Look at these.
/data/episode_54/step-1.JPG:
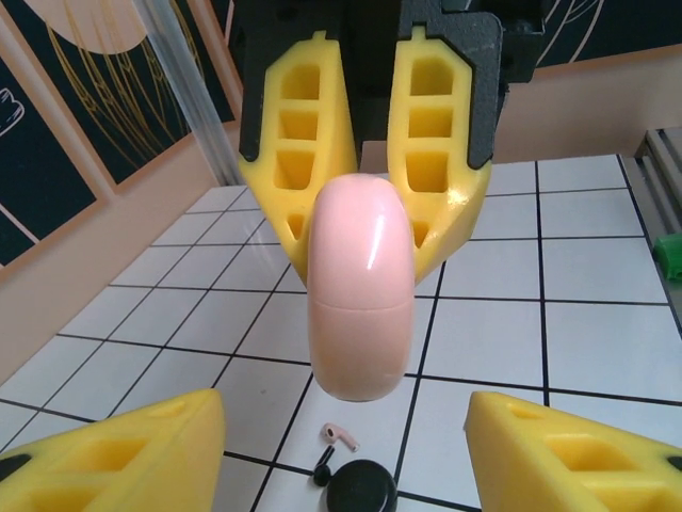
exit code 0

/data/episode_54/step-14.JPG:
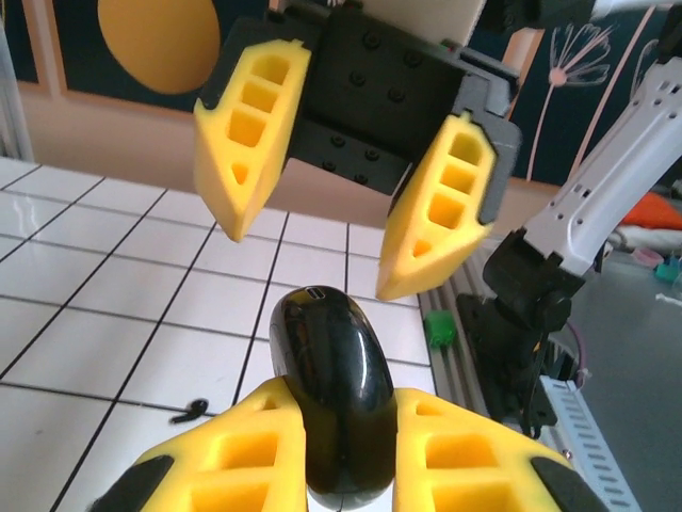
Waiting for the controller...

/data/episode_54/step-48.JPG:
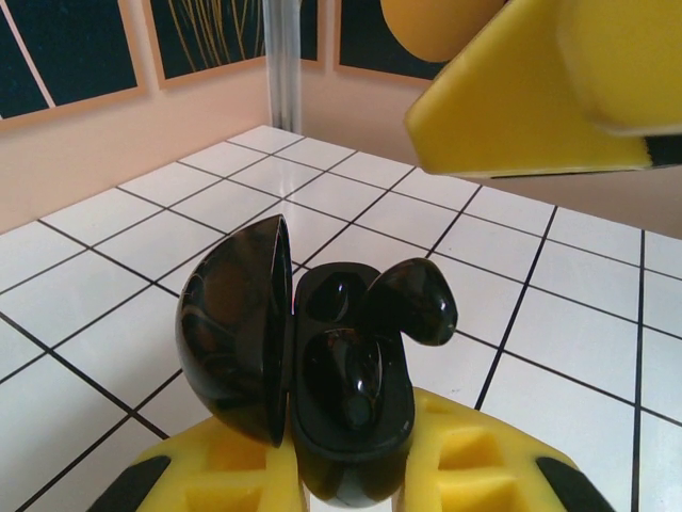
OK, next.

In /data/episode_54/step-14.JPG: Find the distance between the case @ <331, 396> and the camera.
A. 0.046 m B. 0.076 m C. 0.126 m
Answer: B
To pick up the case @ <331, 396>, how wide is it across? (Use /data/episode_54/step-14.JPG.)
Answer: 0.018 m
